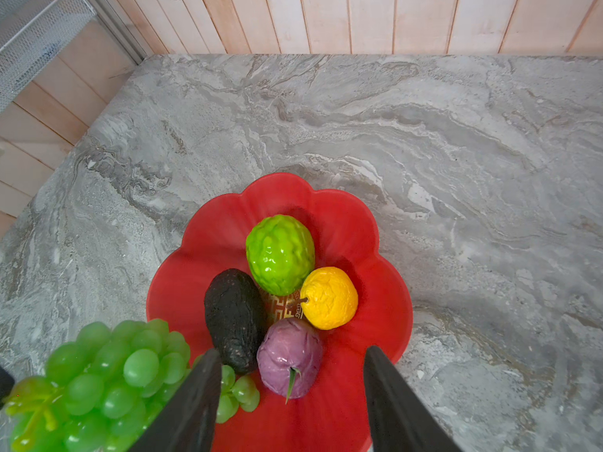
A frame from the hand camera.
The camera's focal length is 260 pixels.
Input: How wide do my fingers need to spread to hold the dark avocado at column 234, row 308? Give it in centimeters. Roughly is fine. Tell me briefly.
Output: Roughly 5 centimetres.
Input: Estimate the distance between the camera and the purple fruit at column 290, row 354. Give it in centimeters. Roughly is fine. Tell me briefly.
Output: Close to 21 centimetres.
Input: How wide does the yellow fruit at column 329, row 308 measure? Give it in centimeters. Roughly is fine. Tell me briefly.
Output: Best guess: 5 centimetres.
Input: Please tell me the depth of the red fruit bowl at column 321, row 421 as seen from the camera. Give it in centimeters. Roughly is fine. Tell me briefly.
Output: 20 centimetres, roughly.
